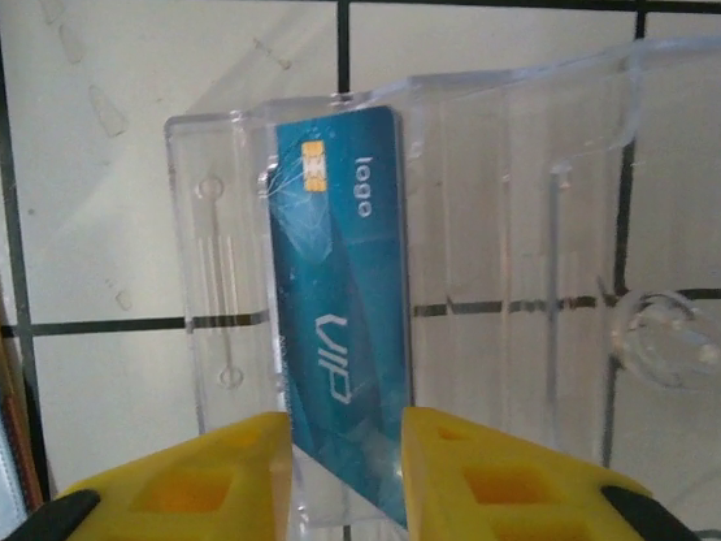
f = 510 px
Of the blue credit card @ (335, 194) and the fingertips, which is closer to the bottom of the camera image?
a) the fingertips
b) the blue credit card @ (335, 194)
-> a) the fingertips
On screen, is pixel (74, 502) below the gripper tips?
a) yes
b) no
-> a) yes
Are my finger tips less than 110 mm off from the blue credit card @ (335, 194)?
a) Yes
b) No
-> a) Yes
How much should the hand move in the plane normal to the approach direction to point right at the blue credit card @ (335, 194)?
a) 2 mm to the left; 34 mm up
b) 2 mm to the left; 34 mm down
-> a) 2 mm to the left; 34 mm up
